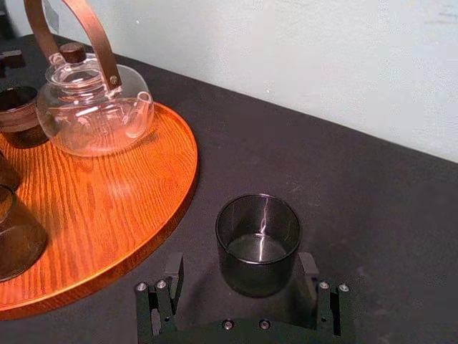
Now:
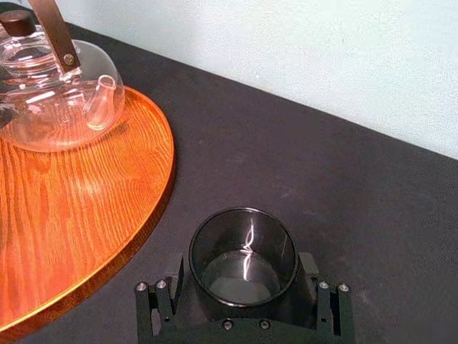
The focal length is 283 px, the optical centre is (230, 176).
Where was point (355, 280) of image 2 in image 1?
[354, 257]
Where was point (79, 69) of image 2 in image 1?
[120, 87]
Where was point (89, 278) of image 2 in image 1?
[132, 254]
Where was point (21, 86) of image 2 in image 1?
[75, 102]
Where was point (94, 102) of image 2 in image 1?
[131, 114]
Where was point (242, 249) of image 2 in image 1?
[257, 232]
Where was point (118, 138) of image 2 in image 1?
[148, 145]
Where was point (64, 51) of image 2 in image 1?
[111, 74]
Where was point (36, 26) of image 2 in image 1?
[88, 55]
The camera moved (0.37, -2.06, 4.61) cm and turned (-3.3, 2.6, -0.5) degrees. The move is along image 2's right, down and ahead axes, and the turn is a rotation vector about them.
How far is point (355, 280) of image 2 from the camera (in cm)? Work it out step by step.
In image 1: (354, 257)
Lens distortion: small
Without the rotation = (354, 257) rotated by (3.3, -2.6, 0.5) degrees = (337, 239)
Disparity in y = 239 − 280 = -41 px
Pixels from centre = 239 − 176 = 63 px
Depth = (focal length × move down − pixels from centre × move ahead) ÷ disparity = (283 × (-2.06) − 63 × 4.61) ÷ (-41) = (-582.98 − 290.43) ÷ (-41) = -873.41 ÷ (-41) = 21.3 cm
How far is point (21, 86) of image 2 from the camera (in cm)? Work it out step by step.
In image 1: (75, 102)
Lens distortion: small
Without the rotation = (75, 102) rotated by (3.3, -2.6, 0.5) degrees = (56, 81)
Disparity in x = 56 − 21 = 35 px
Pixels from centre = 56 − 230 = -174 px
Depth = (focal length × move right − pixels from centre × move ahead) ÷ disparity = (283 × 0.37 − (-174) × 4.61) ÷ 35 = (104.71 − (-802.14)) ÷ 35 = 906.85 ÷ 35 = 25.9 cm
